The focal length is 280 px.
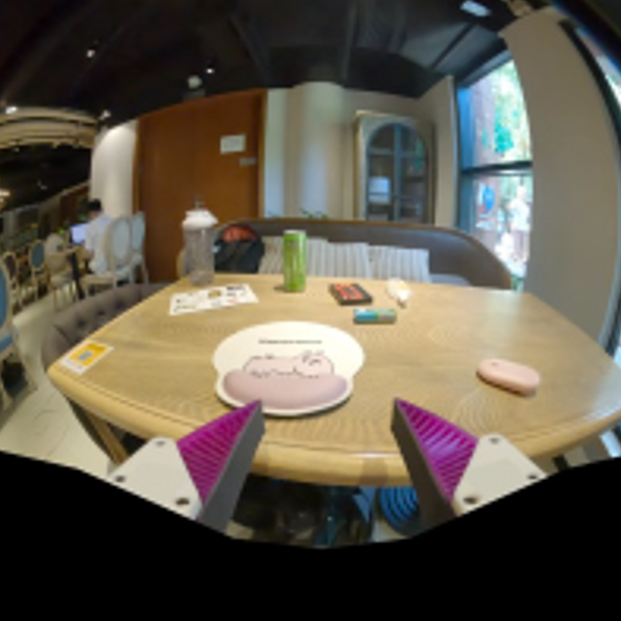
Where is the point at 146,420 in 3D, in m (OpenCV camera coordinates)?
(-0.200, 0.135, 0.270)

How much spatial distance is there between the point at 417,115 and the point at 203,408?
144.18 inches

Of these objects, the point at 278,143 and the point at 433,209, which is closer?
the point at 433,209

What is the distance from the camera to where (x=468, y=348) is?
1.394ft

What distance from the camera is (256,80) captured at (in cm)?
237.6

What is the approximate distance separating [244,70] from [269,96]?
19.40 inches

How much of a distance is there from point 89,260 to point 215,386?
2.754 meters

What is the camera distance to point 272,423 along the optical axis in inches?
11.31

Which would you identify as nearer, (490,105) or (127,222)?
(490,105)

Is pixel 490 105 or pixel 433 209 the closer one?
pixel 490 105

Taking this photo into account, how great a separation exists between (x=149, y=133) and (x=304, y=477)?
4.154 metres

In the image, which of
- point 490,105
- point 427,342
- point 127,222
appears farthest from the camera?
point 127,222

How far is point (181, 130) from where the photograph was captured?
2.691 meters

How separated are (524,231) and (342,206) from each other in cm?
200.9

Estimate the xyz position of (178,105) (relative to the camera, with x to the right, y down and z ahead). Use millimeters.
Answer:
(-1817, -2690, 2552)

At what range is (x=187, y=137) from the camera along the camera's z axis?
273.1 centimetres

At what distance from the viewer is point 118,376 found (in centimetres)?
34.0

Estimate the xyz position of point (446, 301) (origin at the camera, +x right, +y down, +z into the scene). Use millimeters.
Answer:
(342, -22, 639)

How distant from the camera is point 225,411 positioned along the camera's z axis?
0.303 meters

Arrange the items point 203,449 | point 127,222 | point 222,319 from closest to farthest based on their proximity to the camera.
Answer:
point 203,449
point 222,319
point 127,222

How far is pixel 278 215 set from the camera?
3.021m

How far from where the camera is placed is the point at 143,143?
8.867 ft

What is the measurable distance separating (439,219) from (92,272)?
3575mm
